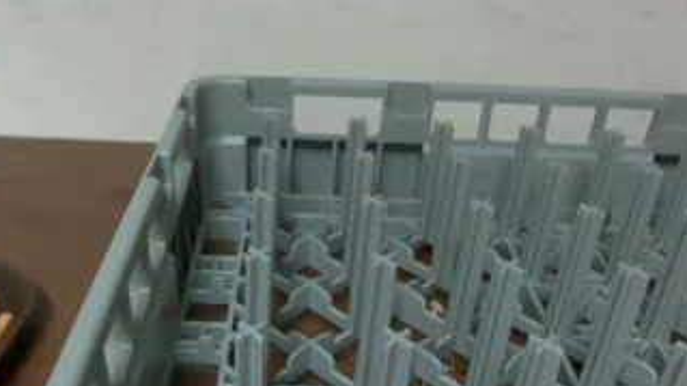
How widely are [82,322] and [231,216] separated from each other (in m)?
0.244

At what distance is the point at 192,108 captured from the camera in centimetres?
43.5

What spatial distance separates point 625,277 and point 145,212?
0.211 metres

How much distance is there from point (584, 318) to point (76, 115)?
17.36 inches

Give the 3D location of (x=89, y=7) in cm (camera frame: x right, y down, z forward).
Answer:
(-20.7, -15.0, 56.0)

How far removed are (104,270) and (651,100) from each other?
37.8cm

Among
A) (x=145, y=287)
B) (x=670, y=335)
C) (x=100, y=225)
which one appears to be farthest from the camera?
(x=100, y=225)

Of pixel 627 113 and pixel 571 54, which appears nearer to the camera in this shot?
pixel 627 113

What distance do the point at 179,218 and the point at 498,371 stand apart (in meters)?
0.183

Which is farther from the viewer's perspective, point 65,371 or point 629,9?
point 629,9

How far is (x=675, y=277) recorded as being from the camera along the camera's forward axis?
0.382m

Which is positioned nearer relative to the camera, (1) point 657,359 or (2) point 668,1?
(1) point 657,359

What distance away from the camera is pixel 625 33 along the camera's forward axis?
0.583 meters

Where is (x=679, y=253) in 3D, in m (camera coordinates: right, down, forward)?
(0.175, 0.033, 0.382)

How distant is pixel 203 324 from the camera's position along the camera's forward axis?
1.193 feet

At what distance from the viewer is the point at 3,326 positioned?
0.350 meters

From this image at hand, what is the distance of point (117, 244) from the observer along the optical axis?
0.891ft

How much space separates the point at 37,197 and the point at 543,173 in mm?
365

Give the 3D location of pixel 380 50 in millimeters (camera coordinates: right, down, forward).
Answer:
(28, -115, 584)

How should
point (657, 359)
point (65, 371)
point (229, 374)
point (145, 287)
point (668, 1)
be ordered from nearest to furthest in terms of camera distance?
point (65, 371) < point (145, 287) < point (229, 374) < point (657, 359) < point (668, 1)

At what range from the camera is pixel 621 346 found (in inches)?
12.59

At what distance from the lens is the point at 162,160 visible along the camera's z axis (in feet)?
1.150

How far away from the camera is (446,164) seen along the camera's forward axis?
48.2 centimetres
